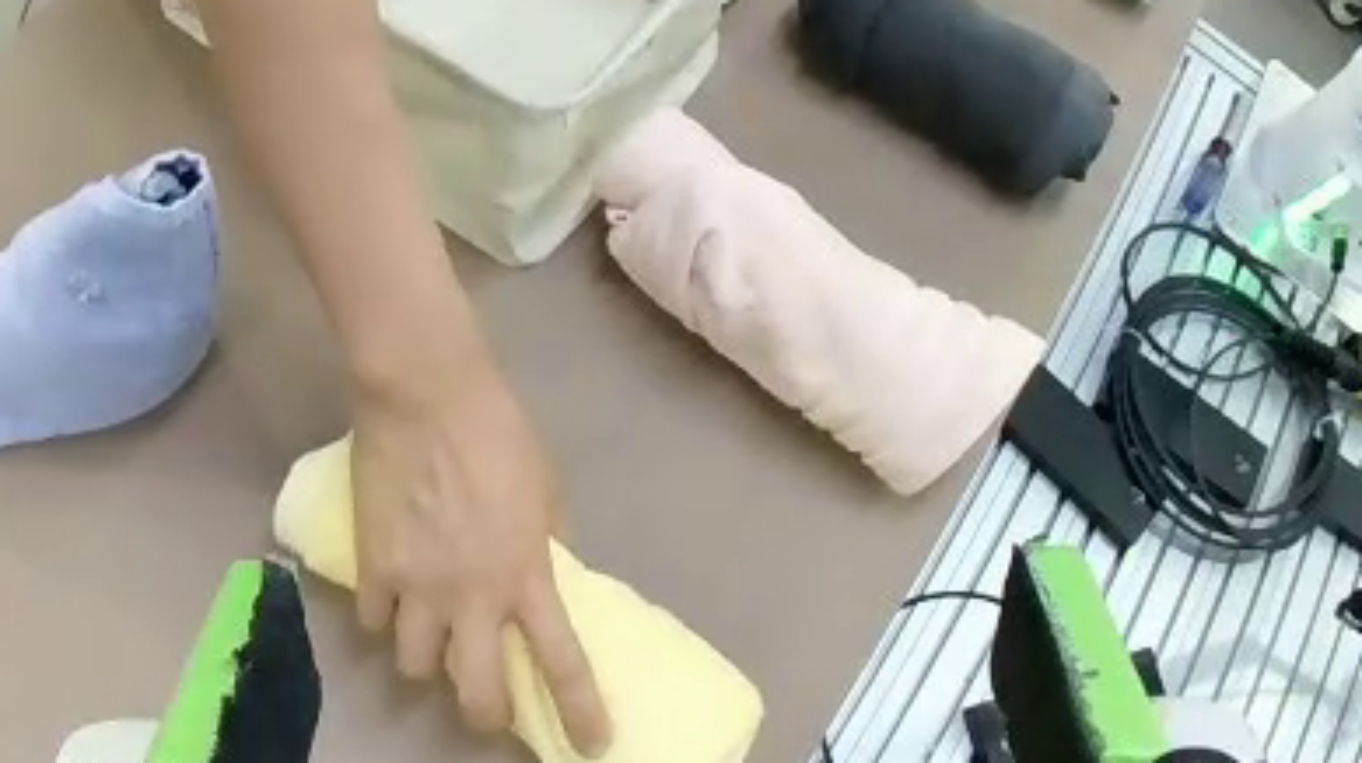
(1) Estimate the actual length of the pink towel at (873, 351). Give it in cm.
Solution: 23.9
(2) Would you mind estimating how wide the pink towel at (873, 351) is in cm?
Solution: 8.4
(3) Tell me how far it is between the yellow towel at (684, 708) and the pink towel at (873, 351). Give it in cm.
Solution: 19.9
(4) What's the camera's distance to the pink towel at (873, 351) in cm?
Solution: 61.5
